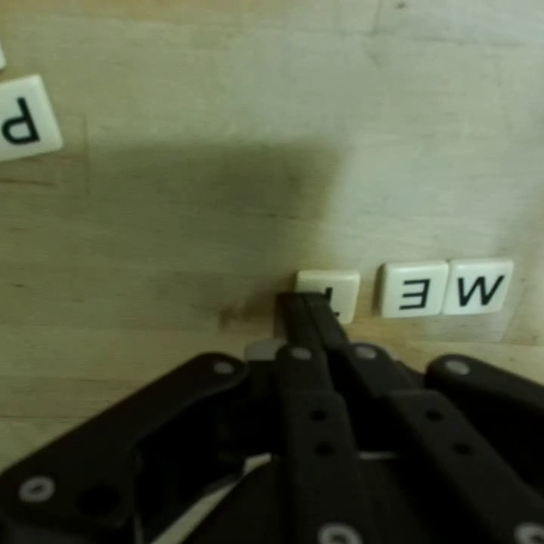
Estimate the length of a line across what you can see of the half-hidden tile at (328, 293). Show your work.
Actual size: about 2.0 cm
Edge pixels: (294, 287), (356, 299)
Size in the image = sqrt((356 - 294)^2 + (299 - 287)^2) = 63 px
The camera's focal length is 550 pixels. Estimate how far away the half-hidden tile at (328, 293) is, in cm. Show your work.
Distance = focal length * actual size / size in the image = 550 * 2.0 / 63 = 17.5 cm
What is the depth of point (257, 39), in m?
0.131
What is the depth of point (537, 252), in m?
0.165
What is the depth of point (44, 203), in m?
0.155
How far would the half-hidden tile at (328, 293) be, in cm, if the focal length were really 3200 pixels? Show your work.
Distance = focal length * actual size / size in the image = 3200 * 2.0 / 63 = 101.6 cm
